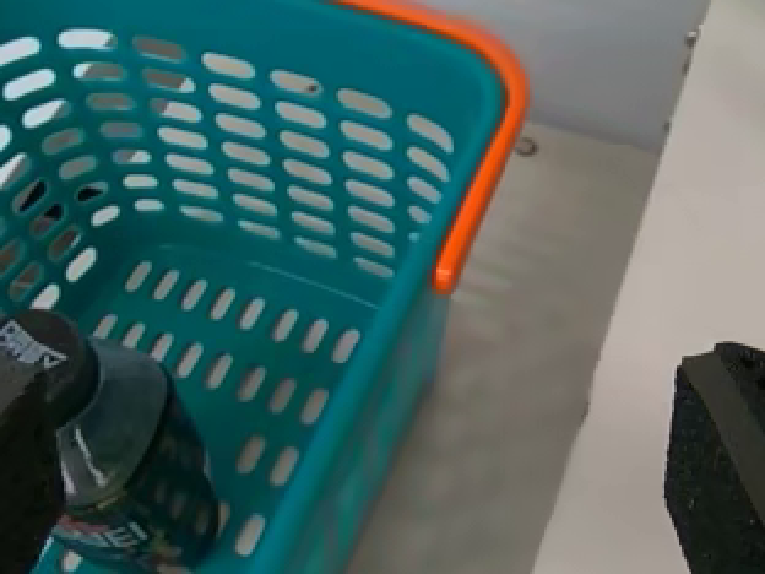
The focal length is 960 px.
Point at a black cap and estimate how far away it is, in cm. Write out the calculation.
Pixel: (42, 339)
Opposite edges: (7, 319), (90, 399)
Size in the image = √((90 - 7)² + (399 - 319)²) = 115 px
True size ≈ 3.9 cm
Depth = focal length · true size / size in the image = 960 · 3.9 / 115 = 32.6 cm
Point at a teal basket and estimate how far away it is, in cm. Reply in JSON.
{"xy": [234, 163], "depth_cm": 47.9}
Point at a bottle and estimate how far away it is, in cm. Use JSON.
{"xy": [140, 513], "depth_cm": 36.3}
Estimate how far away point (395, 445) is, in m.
0.440
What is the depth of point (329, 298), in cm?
52.2
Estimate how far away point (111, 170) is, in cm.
49.7
